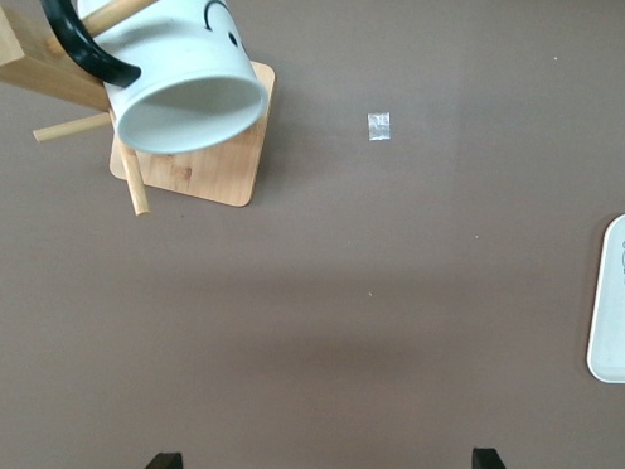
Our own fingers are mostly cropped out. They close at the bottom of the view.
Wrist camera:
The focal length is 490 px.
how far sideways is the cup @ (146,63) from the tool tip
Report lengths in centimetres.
Left: 10.7 centimeters.
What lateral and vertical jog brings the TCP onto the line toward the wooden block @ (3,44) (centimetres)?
Left: 15.7 centimeters, then up: 16.4 centimeters.
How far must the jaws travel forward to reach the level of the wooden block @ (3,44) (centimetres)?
7.6 centimeters.
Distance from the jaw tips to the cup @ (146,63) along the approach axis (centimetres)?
11.5 centimeters.
